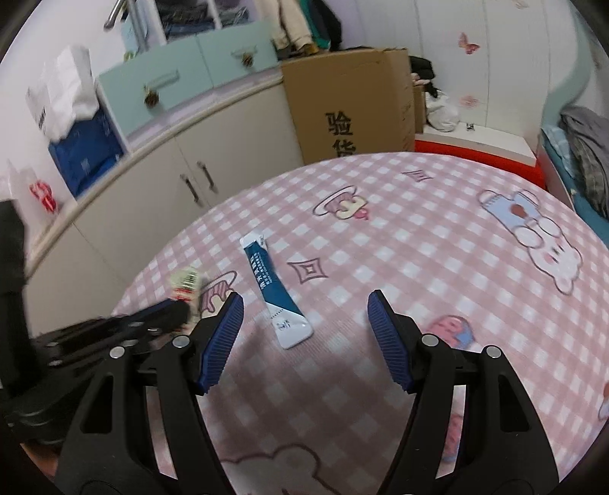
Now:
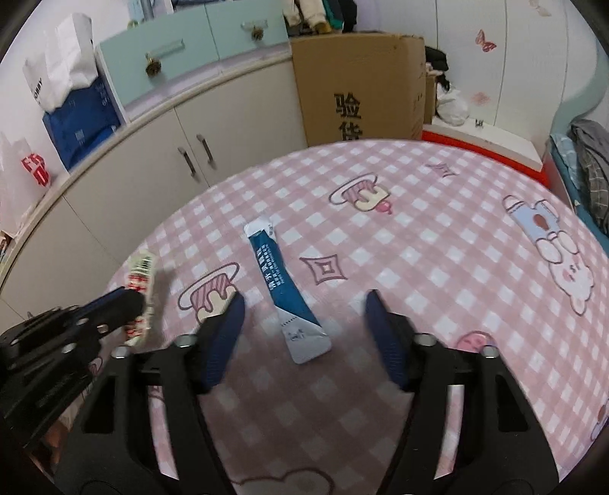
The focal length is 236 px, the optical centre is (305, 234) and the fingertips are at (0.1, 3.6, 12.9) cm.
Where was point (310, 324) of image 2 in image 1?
[294, 315]
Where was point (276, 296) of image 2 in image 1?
[266, 294]
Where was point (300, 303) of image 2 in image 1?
[287, 299]
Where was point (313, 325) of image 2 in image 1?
[297, 316]
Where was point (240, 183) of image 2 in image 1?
[237, 204]
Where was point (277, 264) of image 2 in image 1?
[266, 268]
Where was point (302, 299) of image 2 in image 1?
[289, 296]
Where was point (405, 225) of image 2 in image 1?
[380, 227]
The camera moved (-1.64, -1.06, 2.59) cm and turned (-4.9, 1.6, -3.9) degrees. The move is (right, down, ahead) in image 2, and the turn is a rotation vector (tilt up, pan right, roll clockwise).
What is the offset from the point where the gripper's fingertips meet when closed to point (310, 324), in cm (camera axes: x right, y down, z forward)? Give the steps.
Match in image 1: (294, 315)
Lens distortion: small
Without the rotation = (294, 315) rotated by (4.9, -1.6, 3.9) degrees = (283, 292)
Shift in y = 292 - 324 = -32 px
Pixels from centre = 292 - 234 = 58 px
Depth = (focal length * move down - pixels from centre * move ahead) / shift = (236 * (-1.06) - 58 * 2.59) / (-32) = (-250.16 - 150.22) / (-32) = -400.38 / (-32) = 12.5 cm
Right of the camera ≈ 0.3 cm
Down from the camera ≈ 5.0 cm
Offset = (right, down, depth) - fingertips = (0.3, 5.0, 12.5) - (0.1, 3.6, 12.9) = (0.2, 1.4, -0.4) cm
Between the fingers? maybe
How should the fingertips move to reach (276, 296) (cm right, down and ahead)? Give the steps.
Match in image 1: (266, 294)
Lens distortion: small
Without the rotation = (266, 294) rotated by (4.9, -1.6, 3.9) degrees = (257, 270)
Shift in y = 270 - 296 = -26 px
Pixels from centre = 270 - 234 = 36 px
Depth = (focal length * move down - pixels from centre * move ahead) / shift = (236 * (-1.06) - 36 * 2.59) / (-26) = (-250.16 - 93.24) / (-26) = -343.4 / (-26) = 13.2 cm
Right of the camera ≈ -1.7 cm
Down from the camera ≈ 3.6 cm
Offset = (right, down, depth) - fingertips = (-1.7, 3.6, 13.2) - (0.1, 3.6, 12.9) = (-1.8, 0.0, 0.3) cm
Between the fingers? yes
